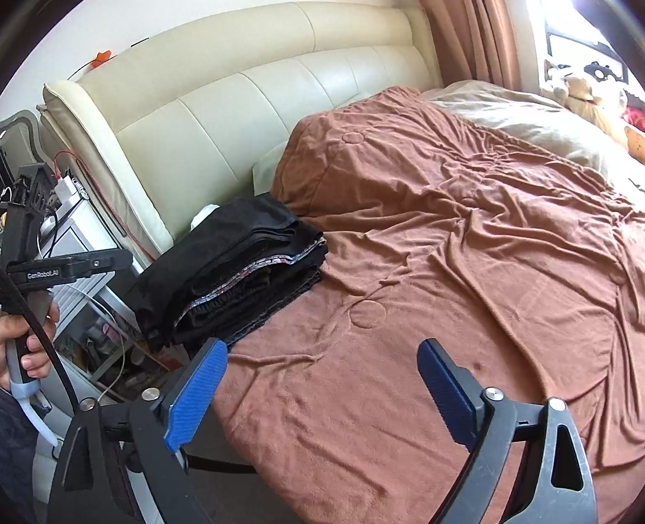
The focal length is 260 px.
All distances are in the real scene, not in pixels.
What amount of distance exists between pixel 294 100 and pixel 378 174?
0.551 metres

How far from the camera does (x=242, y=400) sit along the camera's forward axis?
31.3cm

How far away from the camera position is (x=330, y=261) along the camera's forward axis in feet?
1.586

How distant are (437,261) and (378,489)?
344 millimetres

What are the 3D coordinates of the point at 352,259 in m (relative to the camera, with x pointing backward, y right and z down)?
(-0.469, 0.054, -0.004)

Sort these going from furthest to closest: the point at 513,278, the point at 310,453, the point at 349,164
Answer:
the point at 349,164 → the point at 513,278 → the point at 310,453

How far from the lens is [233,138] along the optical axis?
743 mm

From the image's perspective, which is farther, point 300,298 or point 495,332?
point 300,298

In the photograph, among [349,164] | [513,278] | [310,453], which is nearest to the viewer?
[310,453]

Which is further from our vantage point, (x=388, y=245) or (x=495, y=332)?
(x=388, y=245)

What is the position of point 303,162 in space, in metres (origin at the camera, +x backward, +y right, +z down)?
(-0.587, -0.044, -0.234)

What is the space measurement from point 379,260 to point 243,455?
36.9cm

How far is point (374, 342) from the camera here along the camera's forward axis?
337 millimetres

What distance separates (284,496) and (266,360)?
0.645ft

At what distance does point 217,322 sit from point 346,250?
0.262 m

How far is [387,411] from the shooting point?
26.3 cm

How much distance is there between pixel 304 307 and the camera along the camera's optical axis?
417 millimetres

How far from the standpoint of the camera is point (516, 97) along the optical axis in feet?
2.470

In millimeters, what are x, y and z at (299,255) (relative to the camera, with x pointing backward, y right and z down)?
(-420, -37, -10)

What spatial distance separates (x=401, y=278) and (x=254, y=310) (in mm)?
241

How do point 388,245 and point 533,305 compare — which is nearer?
point 533,305

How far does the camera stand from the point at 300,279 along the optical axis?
0.433m

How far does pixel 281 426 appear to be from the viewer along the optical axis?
28.1 cm
